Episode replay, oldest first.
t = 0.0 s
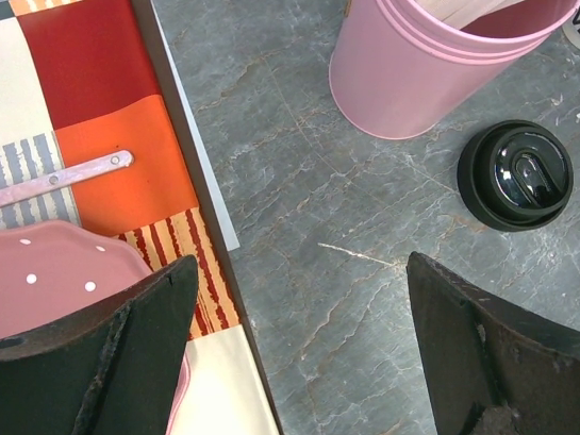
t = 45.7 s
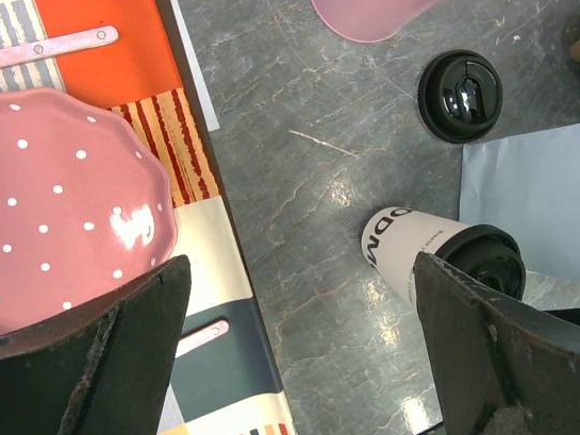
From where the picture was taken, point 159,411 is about 120 millimetres away.
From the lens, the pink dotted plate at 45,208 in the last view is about 326 millimetres away.
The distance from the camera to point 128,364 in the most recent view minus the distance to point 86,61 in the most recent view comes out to -230 millimetres.
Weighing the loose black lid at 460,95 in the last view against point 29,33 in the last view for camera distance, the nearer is point 29,33 in the last view.
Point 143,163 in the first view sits 320 millimetres from the camera.
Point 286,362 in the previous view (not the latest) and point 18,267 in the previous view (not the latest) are 205 millimetres apart.
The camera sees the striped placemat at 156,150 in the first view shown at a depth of 319 millimetres.
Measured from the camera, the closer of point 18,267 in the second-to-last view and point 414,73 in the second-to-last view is point 414,73 in the second-to-last view.
